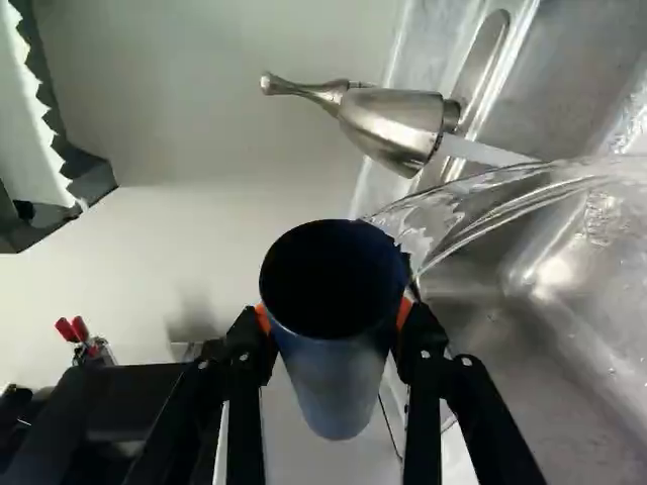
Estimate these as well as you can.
Prompt: What's the camera's distance to point (439, 42)?
Response: Around 35.6 centimeters.

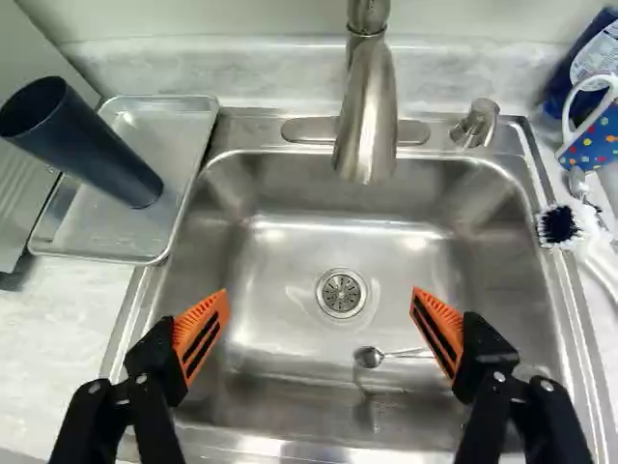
Prompt: What's the camera's distance to the spoon at (370, 356)?
Response: Around 47.9 centimeters.

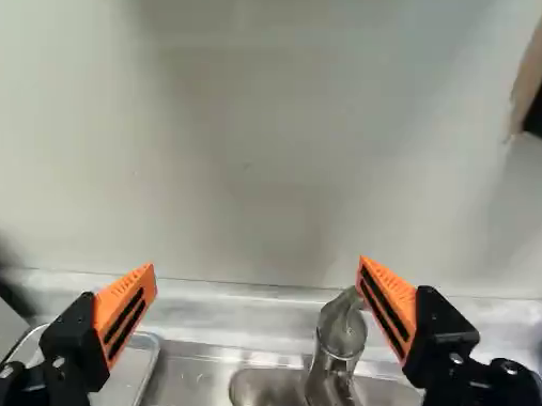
Prompt: What's the camera's distance to the tray at (122, 380)?
Response: Around 35.6 centimeters.

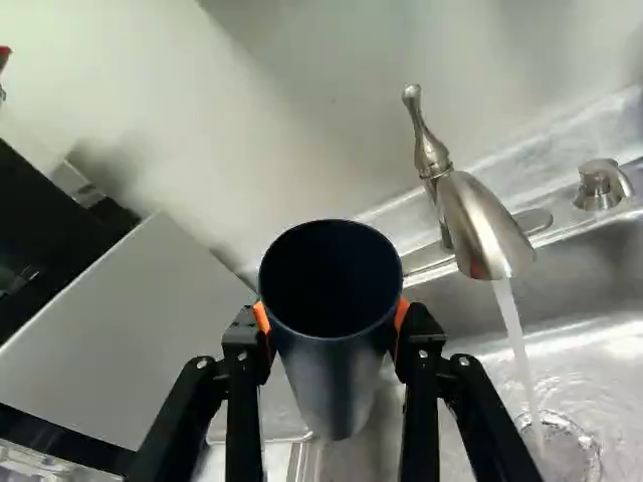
Prompt: What's the camera's distance to the running faucet at (482, 227)?
Response: Around 18.0 centimeters.

